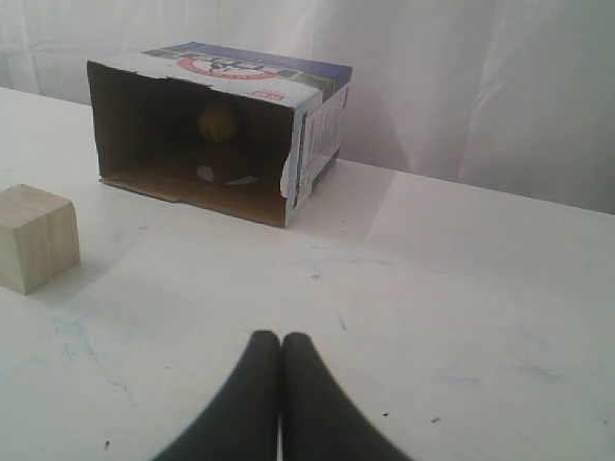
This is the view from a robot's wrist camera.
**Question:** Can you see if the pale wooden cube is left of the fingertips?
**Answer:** yes

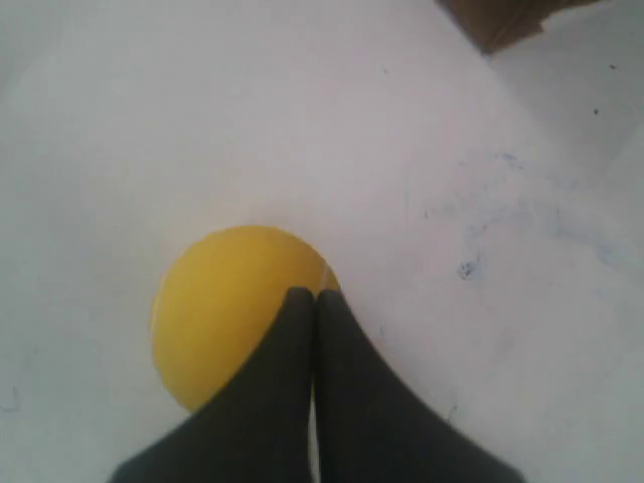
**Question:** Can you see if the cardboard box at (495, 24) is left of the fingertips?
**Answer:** no

